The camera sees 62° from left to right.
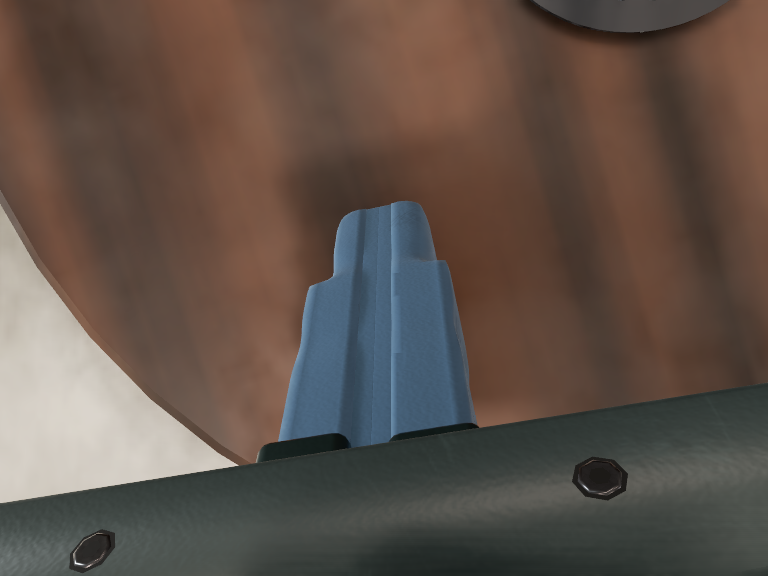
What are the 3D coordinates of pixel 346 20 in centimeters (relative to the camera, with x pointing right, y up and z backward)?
(-1.1, 7.6, -18.0)

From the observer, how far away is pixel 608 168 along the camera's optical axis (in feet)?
0.591

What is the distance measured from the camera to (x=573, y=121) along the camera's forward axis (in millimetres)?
179

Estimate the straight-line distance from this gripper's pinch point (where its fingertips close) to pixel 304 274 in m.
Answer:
0.043

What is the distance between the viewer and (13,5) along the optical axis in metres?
0.184

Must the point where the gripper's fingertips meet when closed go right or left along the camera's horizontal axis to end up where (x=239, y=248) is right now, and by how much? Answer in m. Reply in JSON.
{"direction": "left", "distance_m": 0.044}

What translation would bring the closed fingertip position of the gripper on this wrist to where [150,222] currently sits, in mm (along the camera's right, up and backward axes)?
(-70, 8, -35)

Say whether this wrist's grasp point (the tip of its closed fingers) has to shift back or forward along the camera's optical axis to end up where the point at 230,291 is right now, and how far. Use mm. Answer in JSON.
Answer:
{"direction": "forward", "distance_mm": 36}

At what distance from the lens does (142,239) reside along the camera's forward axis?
18.8 centimetres

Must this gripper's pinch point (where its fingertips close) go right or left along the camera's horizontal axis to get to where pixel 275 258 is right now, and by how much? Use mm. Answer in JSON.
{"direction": "left", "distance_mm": 33}

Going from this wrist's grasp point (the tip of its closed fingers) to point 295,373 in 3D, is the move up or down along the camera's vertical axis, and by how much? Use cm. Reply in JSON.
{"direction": "down", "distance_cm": 2.5}

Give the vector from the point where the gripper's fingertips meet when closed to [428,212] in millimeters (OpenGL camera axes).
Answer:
(12, 11, -31)

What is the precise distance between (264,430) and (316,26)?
0.119 metres

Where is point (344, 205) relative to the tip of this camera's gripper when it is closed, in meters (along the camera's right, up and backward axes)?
(-0.013, 0.013, -0.032)

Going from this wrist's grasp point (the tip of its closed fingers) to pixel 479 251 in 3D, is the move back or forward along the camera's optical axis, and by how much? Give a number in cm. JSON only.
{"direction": "forward", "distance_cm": 3.1}

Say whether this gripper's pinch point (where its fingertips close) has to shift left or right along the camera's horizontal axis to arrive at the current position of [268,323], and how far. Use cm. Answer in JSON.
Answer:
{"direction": "left", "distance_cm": 3.5}

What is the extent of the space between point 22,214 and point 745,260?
21.1 cm

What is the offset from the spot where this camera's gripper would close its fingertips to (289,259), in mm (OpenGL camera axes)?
(-29, -3, -34)

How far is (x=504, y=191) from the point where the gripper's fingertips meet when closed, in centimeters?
4.8
